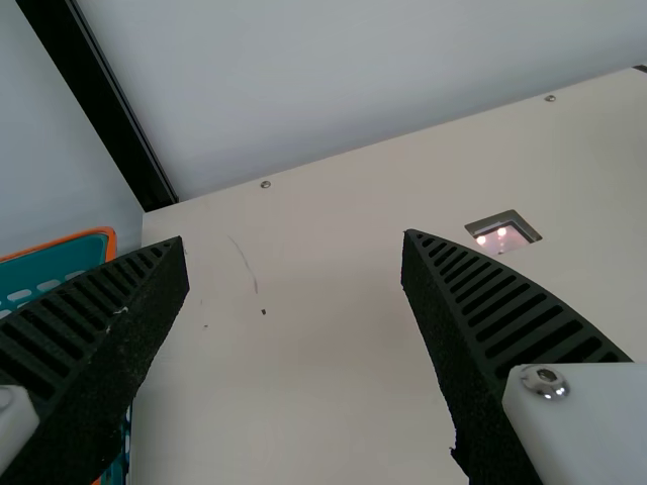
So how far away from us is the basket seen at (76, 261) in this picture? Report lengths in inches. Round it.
17 inches
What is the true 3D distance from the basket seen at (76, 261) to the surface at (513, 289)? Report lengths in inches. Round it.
19 inches
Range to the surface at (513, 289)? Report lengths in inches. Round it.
4 inches
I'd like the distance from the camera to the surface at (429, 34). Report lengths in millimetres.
517 millimetres
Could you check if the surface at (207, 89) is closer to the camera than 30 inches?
yes
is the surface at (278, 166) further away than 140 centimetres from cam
no
